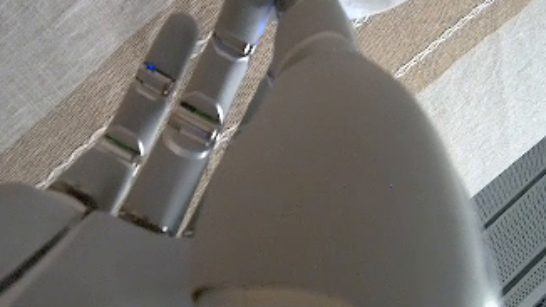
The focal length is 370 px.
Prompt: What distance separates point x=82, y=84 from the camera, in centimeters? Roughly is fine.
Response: 40 cm.

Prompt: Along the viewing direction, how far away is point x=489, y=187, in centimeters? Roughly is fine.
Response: 155 cm.

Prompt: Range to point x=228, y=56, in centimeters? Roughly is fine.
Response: 12 cm.

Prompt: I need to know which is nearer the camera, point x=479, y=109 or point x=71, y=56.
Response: Point x=71, y=56.

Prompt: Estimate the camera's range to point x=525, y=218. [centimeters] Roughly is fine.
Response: 141 cm.

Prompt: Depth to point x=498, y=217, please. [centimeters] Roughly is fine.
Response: 145 cm.

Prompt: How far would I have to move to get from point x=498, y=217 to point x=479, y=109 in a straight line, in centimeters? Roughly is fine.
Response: 96 cm.

